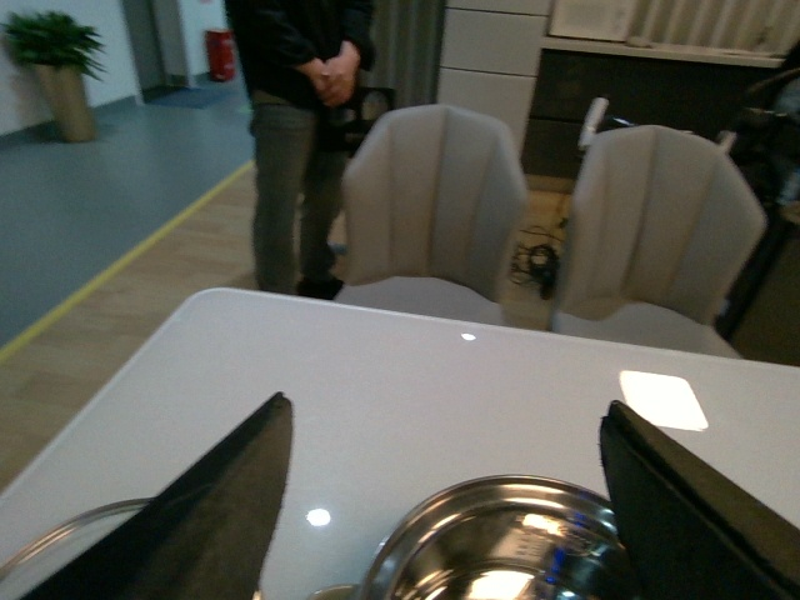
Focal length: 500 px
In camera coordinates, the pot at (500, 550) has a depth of 35.5 centimetres.
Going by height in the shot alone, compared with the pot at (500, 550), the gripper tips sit higher.
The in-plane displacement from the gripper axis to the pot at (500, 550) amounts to 6.4 centimetres right and 25.8 centimetres down.
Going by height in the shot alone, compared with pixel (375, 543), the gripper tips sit higher.
